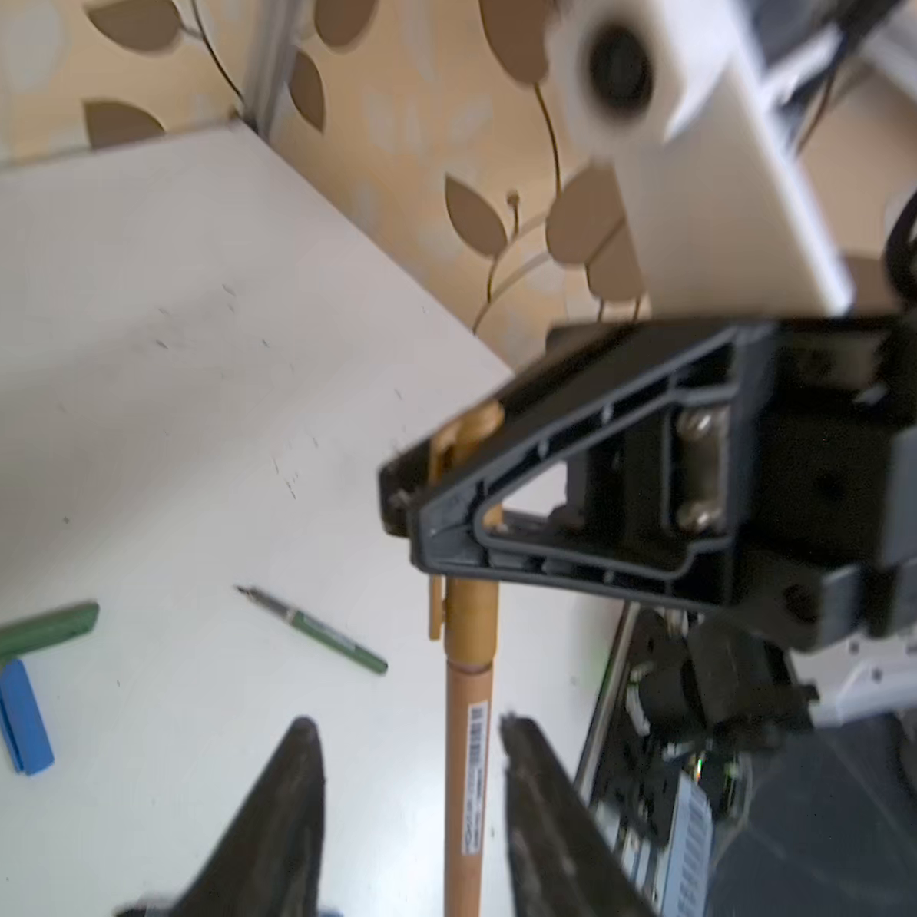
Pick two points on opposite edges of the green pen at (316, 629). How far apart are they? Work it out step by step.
Actual size: about 12.2 cm
Edges: (240, 586), (387, 669)
Size in the image = sqrt((387 - 240)^2 + (669 - 586)^2) = 169 px
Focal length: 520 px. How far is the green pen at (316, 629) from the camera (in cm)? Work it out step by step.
Distance = focal length * actual size / size in the image = 520 * 12.2 / 169 = 37.5 cm
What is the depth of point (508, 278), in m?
0.677
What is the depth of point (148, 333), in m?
0.449
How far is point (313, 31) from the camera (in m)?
0.644
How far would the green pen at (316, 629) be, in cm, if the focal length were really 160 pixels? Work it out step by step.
Distance = focal length * actual size / size in the image = 160 * 12.2 / 169 = 11.6 cm
